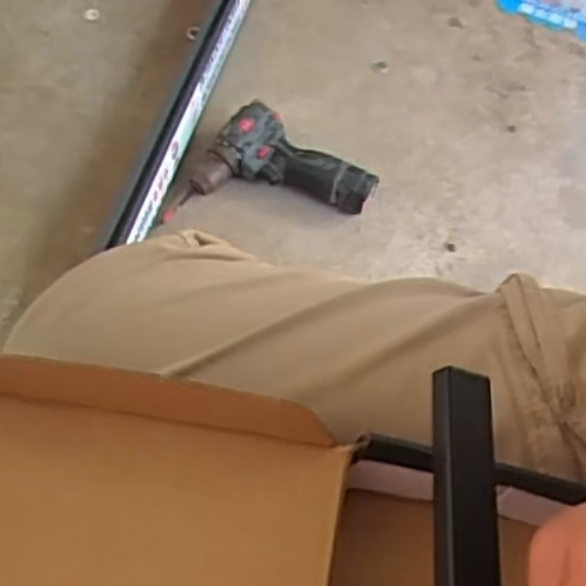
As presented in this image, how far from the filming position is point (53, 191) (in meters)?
1.008

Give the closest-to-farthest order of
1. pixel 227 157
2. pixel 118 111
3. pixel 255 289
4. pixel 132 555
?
pixel 132 555 → pixel 255 289 → pixel 227 157 → pixel 118 111

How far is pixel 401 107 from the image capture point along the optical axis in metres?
1.112

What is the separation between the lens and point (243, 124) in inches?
39.02

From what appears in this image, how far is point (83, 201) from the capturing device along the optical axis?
1004 mm

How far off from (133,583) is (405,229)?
780 mm

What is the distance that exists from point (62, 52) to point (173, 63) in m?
0.161

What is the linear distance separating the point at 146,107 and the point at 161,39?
13.7 centimetres

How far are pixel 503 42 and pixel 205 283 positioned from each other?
1010 millimetres

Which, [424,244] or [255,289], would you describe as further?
[424,244]

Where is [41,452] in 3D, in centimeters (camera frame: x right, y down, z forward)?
(-9.2, 5.8, 28.8)

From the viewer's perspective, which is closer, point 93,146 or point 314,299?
point 314,299

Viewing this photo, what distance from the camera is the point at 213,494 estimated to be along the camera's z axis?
276 millimetres

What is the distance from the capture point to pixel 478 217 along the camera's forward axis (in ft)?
3.338

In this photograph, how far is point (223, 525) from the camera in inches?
10.65

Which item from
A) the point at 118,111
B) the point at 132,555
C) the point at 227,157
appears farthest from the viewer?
the point at 118,111

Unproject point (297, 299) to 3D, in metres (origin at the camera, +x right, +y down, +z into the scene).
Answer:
(0.002, 0.003, 0.340)

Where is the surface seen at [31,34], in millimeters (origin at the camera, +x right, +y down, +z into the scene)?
(-390, -386, 1164)

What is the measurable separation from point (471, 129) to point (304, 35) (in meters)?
0.295

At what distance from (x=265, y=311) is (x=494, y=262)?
704 mm

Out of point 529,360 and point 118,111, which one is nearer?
point 529,360

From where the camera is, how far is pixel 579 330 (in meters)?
0.347

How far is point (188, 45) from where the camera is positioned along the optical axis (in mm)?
1169
